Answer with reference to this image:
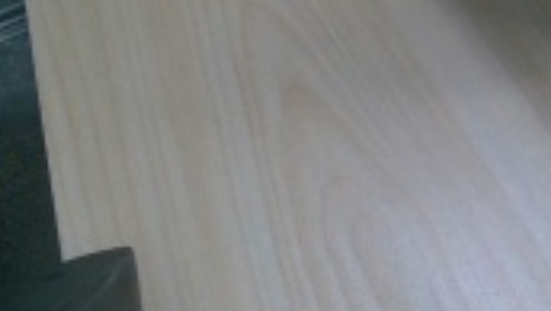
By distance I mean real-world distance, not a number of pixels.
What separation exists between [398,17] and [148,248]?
0.323 ft

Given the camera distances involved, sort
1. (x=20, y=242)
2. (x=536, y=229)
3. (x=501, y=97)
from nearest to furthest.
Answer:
(x=536, y=229) → (x=501, y=97) → (x=20, y=242)

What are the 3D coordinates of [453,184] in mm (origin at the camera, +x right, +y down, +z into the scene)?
(44, 7, 168)

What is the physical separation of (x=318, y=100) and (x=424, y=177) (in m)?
0.042

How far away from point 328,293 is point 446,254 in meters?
0.029

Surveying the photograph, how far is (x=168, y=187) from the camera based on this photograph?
0.632 feet

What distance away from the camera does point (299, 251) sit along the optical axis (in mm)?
168

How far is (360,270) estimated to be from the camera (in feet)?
0.526

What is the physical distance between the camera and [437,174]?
0.563 feet

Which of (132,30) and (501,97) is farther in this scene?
(132,30)

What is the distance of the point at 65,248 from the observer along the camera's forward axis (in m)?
0.188

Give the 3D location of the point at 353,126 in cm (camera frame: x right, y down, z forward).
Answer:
(2.2, -0.8, 18.9)

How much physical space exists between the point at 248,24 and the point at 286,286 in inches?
3.77

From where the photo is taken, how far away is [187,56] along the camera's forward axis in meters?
0.224

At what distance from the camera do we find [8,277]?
298mm

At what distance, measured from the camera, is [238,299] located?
165 mm

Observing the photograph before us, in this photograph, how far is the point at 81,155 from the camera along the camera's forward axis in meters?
0.208

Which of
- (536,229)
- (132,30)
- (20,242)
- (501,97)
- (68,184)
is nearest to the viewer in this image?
(536,229)

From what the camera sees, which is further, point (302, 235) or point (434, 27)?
point (434, 27)

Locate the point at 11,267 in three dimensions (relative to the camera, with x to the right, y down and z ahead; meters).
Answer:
(-0.104, 0.046, 0.300)

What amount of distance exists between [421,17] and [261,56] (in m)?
0.049
